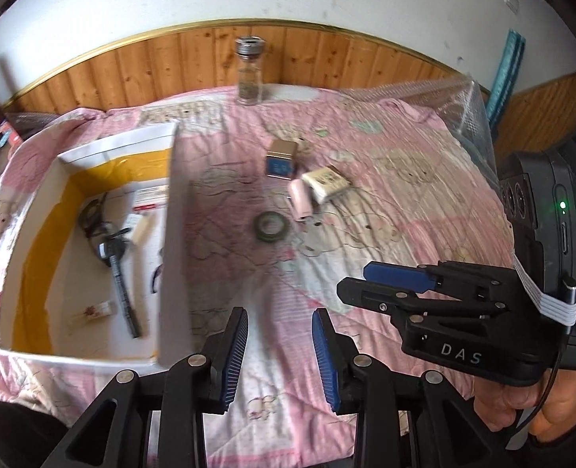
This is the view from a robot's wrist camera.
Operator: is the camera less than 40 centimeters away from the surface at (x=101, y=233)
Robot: Yes
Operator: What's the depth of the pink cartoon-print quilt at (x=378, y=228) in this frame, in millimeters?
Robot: 375 millimeters
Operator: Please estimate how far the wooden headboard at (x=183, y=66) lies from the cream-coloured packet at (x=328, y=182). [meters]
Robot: 0.530 meters
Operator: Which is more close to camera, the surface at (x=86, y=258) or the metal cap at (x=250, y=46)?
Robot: The surface at (x=86, y=258)
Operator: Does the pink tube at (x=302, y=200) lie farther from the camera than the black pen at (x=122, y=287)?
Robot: Yes
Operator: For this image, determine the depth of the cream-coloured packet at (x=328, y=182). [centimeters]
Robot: 37.5 centimeters
